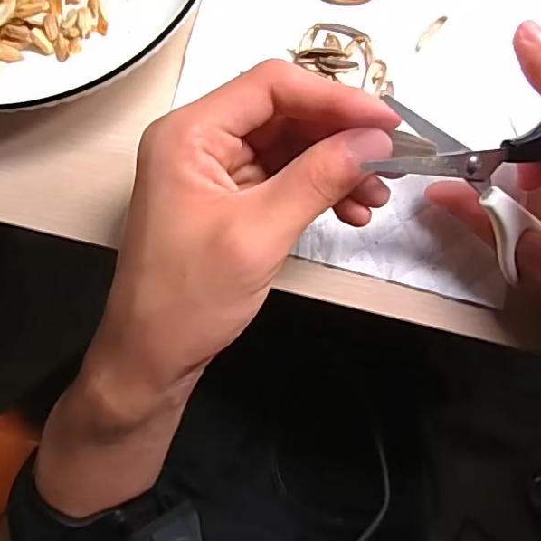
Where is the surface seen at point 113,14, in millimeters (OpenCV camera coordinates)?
(-69, -113, 210)

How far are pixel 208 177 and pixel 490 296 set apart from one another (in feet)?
0.484

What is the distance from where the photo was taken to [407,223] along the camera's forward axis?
0.242 meters

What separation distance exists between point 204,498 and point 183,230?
0.288 m

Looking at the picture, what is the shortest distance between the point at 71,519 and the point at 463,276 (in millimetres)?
203

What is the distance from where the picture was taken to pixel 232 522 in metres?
0.409

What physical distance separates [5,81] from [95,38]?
0.042 meters

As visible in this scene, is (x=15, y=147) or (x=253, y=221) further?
(x=15, y=147)

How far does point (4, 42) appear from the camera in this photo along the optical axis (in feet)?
0.668

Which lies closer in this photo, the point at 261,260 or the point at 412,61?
the point at 261,260

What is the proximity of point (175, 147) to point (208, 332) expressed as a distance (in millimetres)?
62

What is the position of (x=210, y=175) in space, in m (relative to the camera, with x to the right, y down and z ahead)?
(-0.020, -0.033, 0.171)

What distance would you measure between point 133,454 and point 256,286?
0.337 ft

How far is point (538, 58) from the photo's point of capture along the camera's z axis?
0.179 metres

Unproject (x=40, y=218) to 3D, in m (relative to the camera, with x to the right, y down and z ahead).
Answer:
(-0.101, -0.023, 0.221)

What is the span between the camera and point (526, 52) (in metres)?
0.181

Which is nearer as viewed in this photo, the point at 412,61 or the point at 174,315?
the point at 174,315

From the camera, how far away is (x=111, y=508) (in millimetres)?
250

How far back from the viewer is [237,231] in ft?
0.541

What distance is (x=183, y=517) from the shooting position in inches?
9.79

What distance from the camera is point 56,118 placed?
0.724ft
